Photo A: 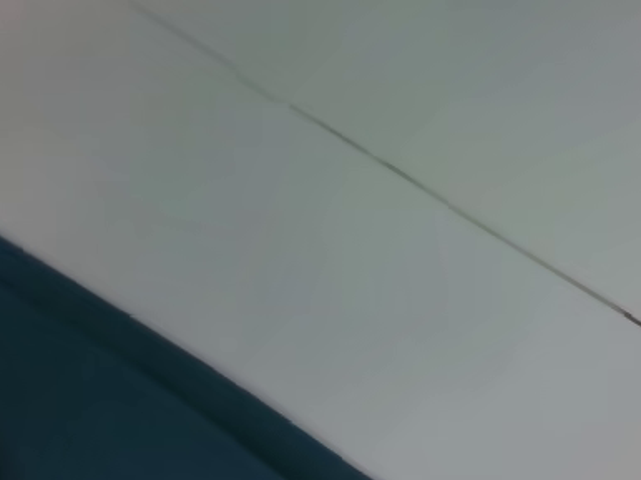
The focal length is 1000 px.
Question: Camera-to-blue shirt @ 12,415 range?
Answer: 31.6 centimeters or so.

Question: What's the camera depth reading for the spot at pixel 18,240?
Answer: 35.7 centimeters.

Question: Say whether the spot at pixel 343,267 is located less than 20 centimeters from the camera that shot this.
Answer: No.

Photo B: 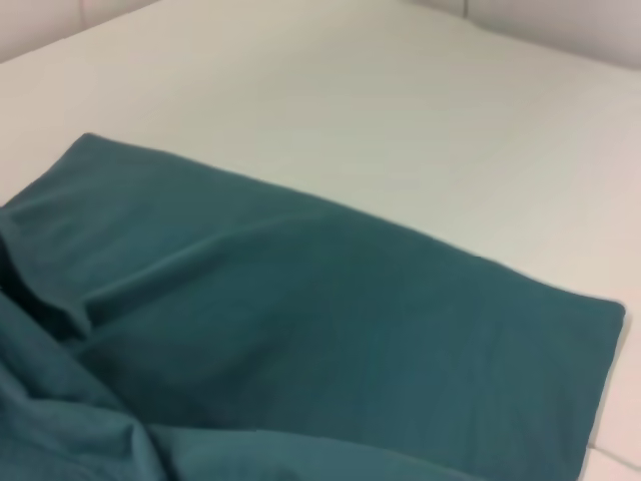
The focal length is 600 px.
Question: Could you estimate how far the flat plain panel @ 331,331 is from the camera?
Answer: Roughly 44.7 centimeters from the viewpoint.

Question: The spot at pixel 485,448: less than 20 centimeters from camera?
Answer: No.

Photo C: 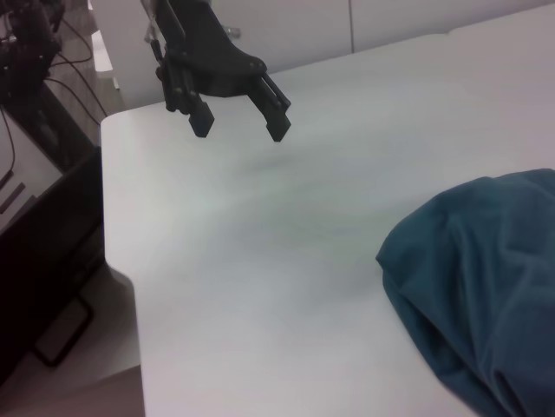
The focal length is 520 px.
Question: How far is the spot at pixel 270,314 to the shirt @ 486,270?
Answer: Just about 17.6 centimeters.

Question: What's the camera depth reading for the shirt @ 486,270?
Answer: I'd say 34.3 centimeters.

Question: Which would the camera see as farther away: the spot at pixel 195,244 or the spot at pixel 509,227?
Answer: The spot at pixel 195,244 sits farther back.

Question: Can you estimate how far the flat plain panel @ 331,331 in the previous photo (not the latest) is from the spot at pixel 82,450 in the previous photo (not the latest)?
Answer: Straight line: 18.0 centimeters.

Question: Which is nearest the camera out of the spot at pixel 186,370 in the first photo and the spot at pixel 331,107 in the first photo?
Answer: The spot at pixel 186,370 in the first photo is nearer.

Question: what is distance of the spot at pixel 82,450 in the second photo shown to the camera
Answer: The camera is 36.9 centimeters from the spot at pixel 82,450 in the second photo shown.

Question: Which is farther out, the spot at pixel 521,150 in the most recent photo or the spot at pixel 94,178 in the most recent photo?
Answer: That's the spot at pixel 94,178 in the most recent photo.

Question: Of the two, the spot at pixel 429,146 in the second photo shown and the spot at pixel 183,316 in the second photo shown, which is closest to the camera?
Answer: Looks like the spot at pixel 183,316 in the second photo shown.

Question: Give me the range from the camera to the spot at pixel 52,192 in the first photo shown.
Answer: The camera is 37.1 centimeters from the spot at pixel 52,192 in the first photo shown.

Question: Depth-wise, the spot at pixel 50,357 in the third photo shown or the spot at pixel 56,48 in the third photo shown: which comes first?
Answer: The spot at pixel 50,357 in the third photo shown sits closer.

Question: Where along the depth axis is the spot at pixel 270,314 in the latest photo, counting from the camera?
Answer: Estimated at 43.5 centimeters.

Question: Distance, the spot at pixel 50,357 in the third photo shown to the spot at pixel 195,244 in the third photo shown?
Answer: About 33.5 centimeters.

